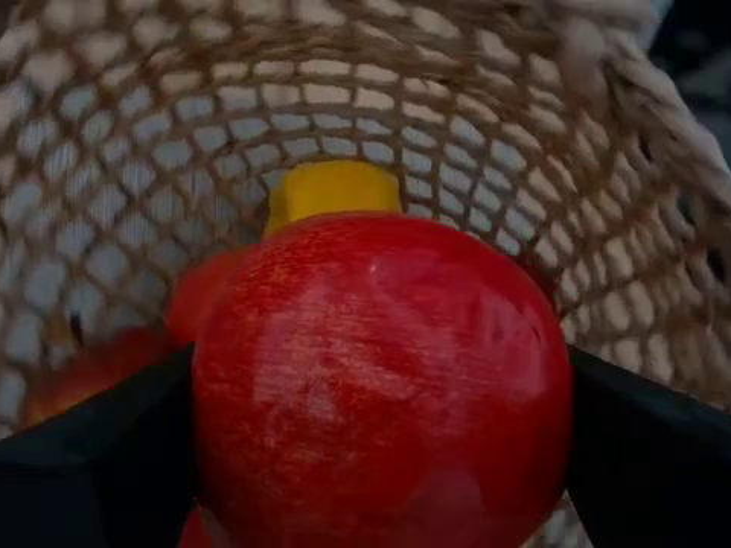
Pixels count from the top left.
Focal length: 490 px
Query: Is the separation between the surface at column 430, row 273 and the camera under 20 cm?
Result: yep
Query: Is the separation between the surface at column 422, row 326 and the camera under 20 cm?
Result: yep
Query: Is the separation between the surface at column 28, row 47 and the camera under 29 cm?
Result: yep
